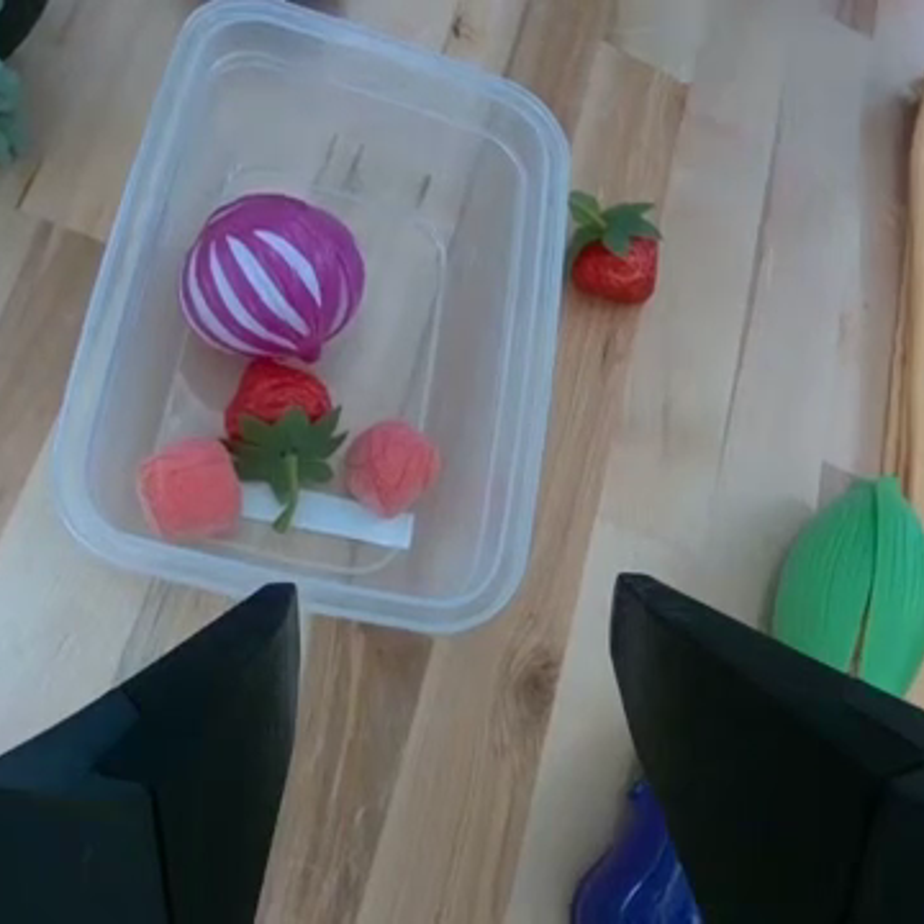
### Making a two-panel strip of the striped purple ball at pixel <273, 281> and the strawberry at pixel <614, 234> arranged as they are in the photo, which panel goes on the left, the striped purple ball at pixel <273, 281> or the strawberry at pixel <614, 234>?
The striped purple ball.

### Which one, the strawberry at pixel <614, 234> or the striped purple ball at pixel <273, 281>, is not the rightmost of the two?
The striped purple ball.

